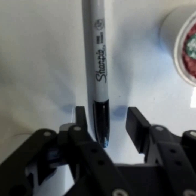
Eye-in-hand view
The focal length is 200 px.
- the pen at column 100, row 65 camera distance: 150 millimetres.
- camera range to pixel column 107, row 68: 155 millimetres.
- the counter at column 40, row 49 z distance from camera: 152 millimetres.
- estimated depth of pixel column 123, row 107: 180 millimetres.
